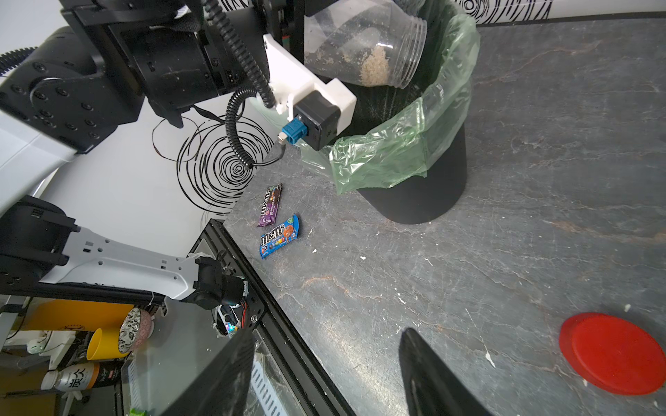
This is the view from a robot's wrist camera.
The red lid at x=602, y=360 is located 32 cm from the end effector's fingertips.
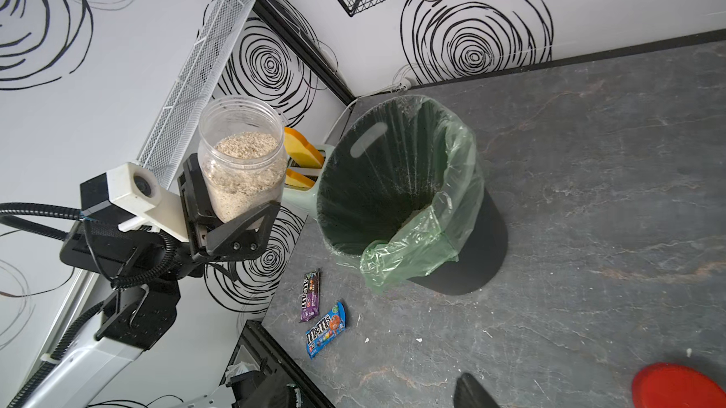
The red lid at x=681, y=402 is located 36 cm from the end effector's fingertips.
